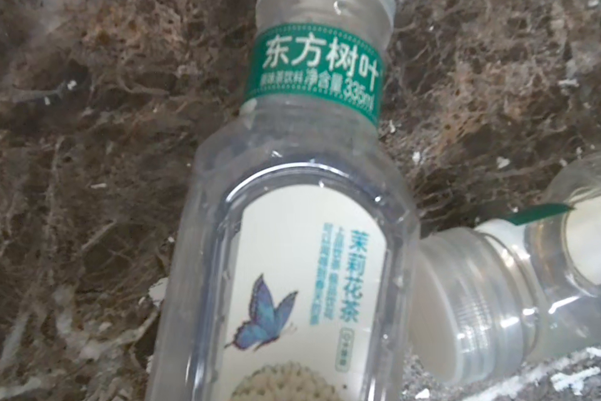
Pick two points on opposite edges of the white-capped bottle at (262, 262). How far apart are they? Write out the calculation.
Physical size ≈ 5.2 cm
Opposite edges: (175, 251), (408, 282)
Apparent size = √((408 − 175)² + (282 − 251)²) = 235 px
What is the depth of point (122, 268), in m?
0.14
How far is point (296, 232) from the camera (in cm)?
8.7
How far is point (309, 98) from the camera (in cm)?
10.4
